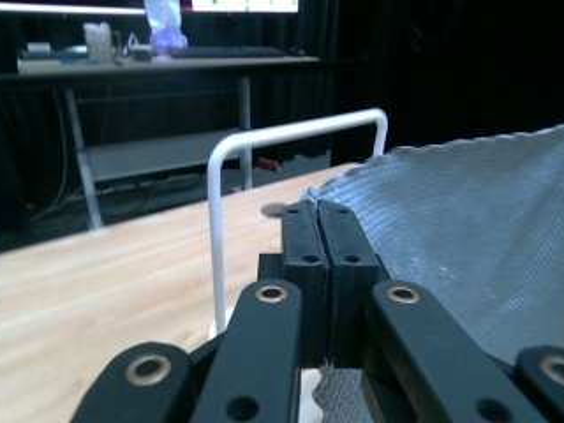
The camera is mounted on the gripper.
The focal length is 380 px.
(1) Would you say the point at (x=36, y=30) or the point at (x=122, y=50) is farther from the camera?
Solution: The point at (x=36, y=30)
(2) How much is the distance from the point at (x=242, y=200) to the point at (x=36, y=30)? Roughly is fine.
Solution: 154 cm
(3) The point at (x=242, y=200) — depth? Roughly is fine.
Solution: 59 cm
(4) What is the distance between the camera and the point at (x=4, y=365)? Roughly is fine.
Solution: 30 cm
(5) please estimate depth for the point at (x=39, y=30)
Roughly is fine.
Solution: 156 cm
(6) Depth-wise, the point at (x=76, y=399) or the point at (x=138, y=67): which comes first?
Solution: The point at (x=76, y=399)
